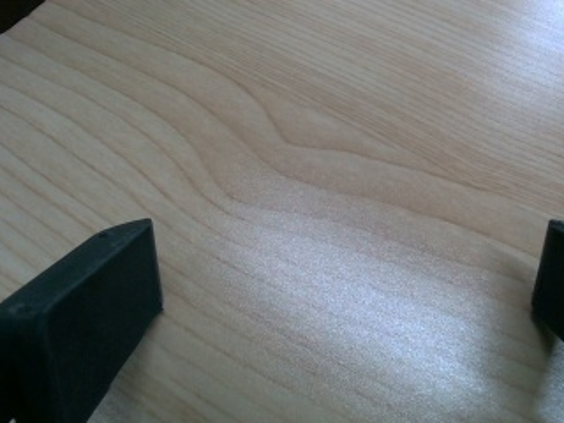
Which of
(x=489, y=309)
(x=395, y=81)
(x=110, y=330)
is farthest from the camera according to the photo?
(x=395, y=81)

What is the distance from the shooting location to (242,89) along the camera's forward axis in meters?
0.13

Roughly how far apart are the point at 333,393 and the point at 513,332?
4.7cm

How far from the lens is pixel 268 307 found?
9.7 cm

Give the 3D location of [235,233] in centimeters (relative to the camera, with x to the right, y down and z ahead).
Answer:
(-1.3, 0.6, 10.7)

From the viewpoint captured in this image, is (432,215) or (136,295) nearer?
(136,295)

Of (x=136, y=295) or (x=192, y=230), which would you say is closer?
(x=136, y=295)

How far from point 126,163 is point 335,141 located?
0.06 meters

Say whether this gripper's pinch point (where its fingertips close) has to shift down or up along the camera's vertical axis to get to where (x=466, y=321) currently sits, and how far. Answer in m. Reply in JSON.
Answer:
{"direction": "down", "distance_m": 0.021}

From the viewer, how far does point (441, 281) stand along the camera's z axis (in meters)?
0.10

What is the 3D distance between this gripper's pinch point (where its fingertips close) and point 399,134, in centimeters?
3.6

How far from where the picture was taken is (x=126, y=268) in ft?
0.24

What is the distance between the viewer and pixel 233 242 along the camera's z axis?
105mm

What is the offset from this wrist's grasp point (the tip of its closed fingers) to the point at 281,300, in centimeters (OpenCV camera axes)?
(-1.8, 1.6, -1.4)

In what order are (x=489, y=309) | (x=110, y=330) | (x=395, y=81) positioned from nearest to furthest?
(x=110, y=330)
(x=489, y=309)
(x=395, y=81)

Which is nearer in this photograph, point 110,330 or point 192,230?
point 110,330

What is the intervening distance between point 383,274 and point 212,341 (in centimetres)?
4.6

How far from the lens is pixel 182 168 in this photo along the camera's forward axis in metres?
0.12

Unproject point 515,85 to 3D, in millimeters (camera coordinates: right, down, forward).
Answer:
(79, -42, 122)

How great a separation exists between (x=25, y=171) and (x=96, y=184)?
0.075 ft

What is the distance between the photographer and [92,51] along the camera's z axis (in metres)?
0.14

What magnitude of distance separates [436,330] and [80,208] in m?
0.10

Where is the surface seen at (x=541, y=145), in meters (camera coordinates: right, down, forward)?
(0.080, -0.020, 0.112)

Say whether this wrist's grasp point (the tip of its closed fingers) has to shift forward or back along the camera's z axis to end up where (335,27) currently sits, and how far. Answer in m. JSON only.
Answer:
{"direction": "forward", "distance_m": 0.028}

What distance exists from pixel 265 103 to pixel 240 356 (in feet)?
0.26

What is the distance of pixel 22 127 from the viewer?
0.13 metres

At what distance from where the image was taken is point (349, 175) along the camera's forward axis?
0.367ft
